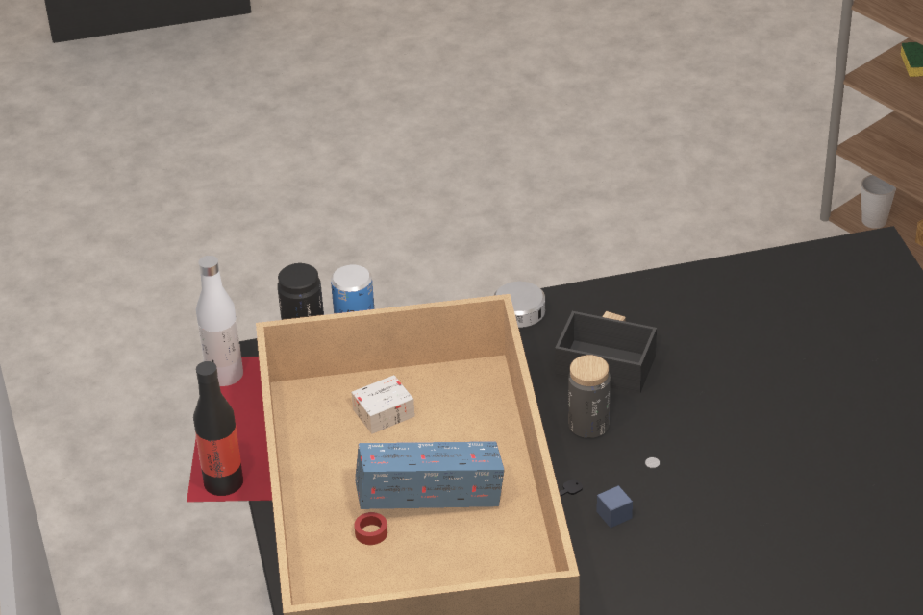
the jar at (588,396) size along longest axis - 13 centimeters.
gripper opening for the block at (614,506) - 5 centimeters.
the box at (383,404)_width - 9 centimeters.
the jar at (588,396)_width - 6 centimeters.
